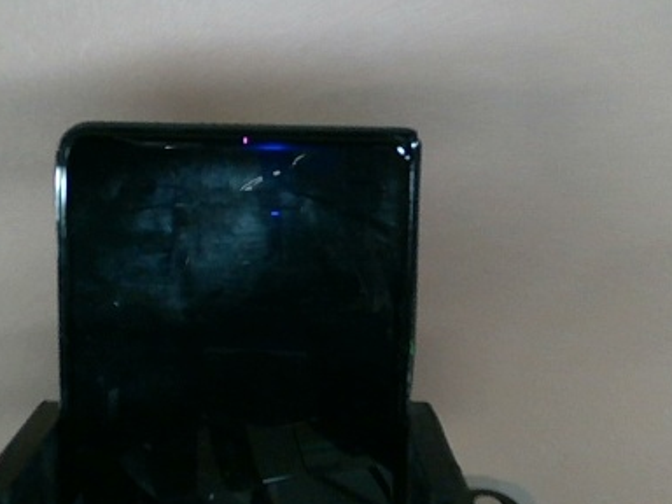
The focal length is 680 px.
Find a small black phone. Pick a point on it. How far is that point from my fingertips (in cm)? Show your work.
Where the fingertips would meet: pixel (234, 428), depth ≈ 16.4 cm
Small black phone: pixel (238, 259), depth ≈ 12.9 cm
Forward = object depth − fingertip depth = 12.9 − 16.4 = -3.5 cm
Right of the fingertips ≈ 0.3 cm
Down from the fingertips ≈ -4.6 cm
Distance = √(forward² + right² + down²) = √((-3.5)² + 0.3² + (-4.6)²) = 5.8 cm
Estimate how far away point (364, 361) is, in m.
0.132
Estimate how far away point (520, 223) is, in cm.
19.9
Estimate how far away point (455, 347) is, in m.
0.209
